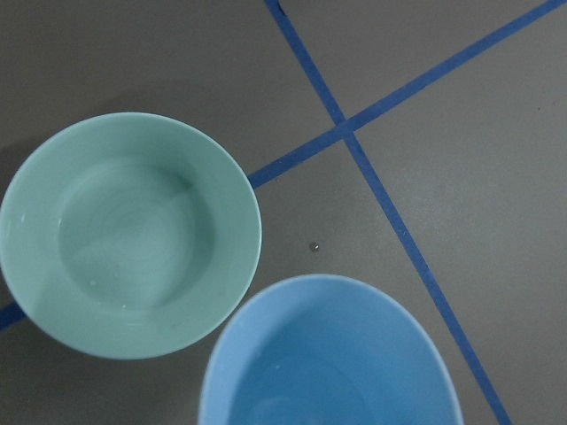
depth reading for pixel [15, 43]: 9 inches
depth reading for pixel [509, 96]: 12 inches
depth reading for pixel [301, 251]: 10 inches
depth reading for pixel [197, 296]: 9 inches
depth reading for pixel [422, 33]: 11 inches
